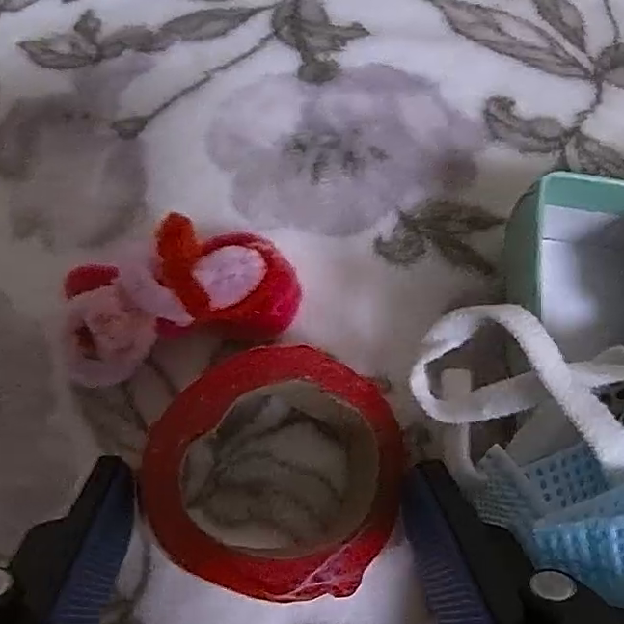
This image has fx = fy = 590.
1. the red tape roll broader than 9 cm
Write 1 for yes and 0 for no.
0
2. Need depth of the red tape roll from the camera. Round it.
roughly 11 cm
